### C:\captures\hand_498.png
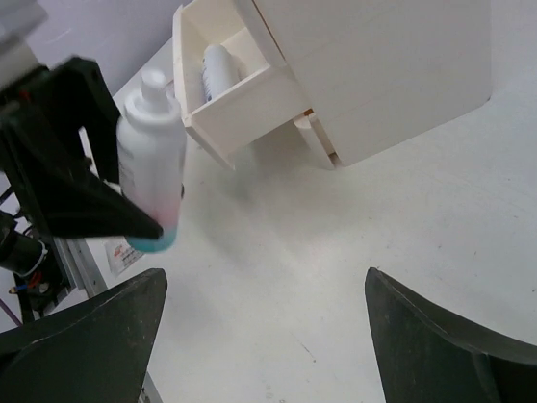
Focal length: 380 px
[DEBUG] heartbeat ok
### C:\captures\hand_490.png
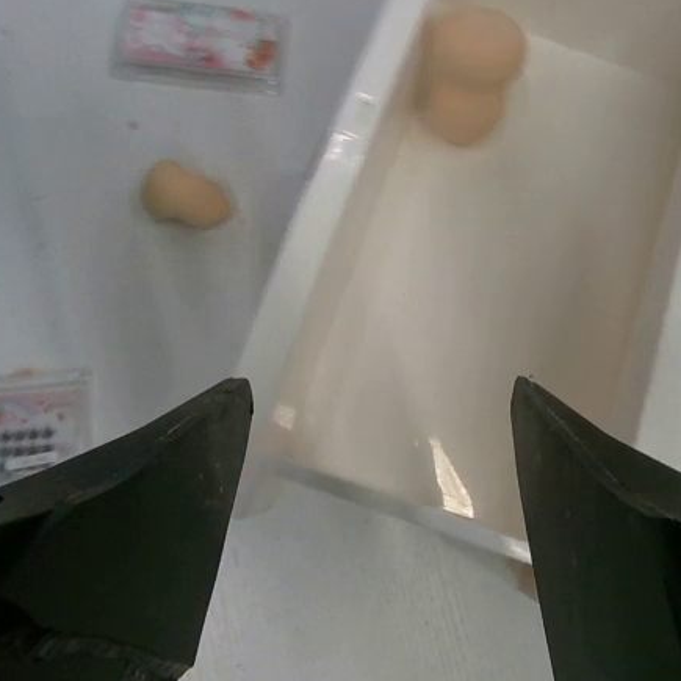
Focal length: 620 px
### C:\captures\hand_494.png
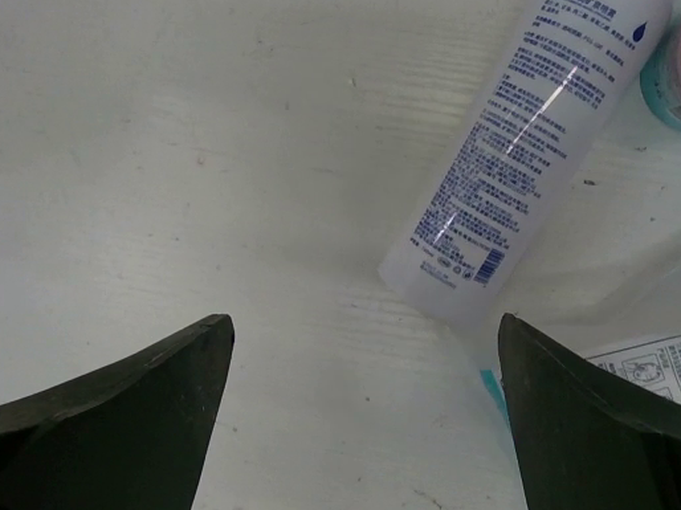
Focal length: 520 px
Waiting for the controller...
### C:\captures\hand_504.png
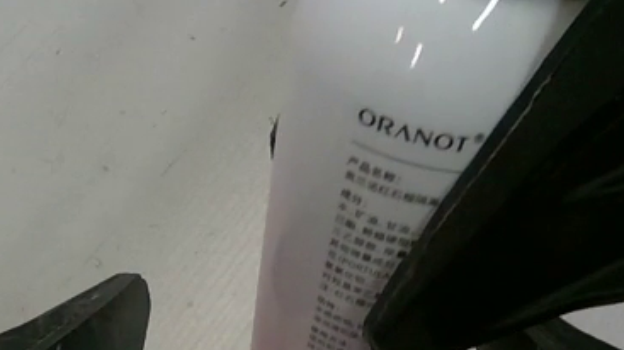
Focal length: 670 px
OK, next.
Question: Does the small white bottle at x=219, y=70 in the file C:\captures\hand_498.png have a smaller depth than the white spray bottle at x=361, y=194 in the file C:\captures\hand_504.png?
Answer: No

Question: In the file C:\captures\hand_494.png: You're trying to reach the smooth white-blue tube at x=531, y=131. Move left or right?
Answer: right

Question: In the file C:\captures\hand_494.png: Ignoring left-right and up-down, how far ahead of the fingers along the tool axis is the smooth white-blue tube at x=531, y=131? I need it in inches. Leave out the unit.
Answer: 2.1

